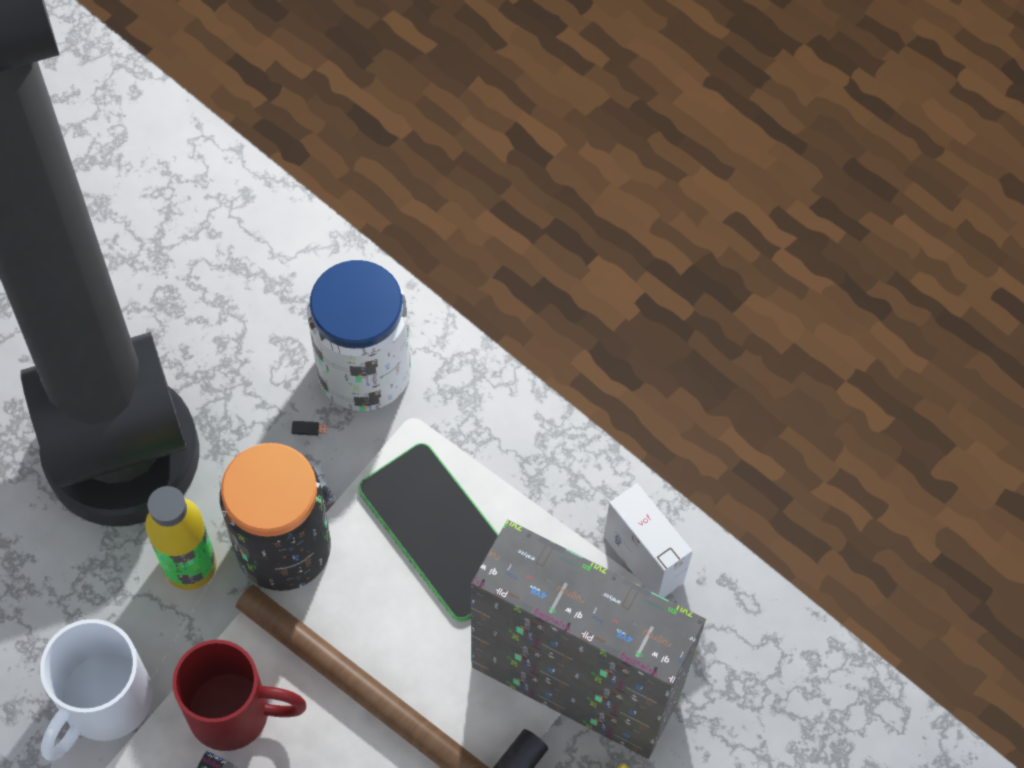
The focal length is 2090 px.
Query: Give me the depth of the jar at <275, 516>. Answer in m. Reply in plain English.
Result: Looking through the camera, the jar at <275, 516> is about 1.67m away.
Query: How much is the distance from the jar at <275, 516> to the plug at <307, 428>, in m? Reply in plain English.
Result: From the jar at <275, 516> to the plug at <307, 428> it is 0.20m.
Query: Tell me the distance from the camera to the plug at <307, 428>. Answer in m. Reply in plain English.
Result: Relative to the camera, the plug at <307, 428> sits at a depth of 1.86m.
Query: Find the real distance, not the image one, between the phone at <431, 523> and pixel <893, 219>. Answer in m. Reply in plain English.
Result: The distance separating the phone at <431, 523> and pixel <893, 219> is roughly 1.27m.
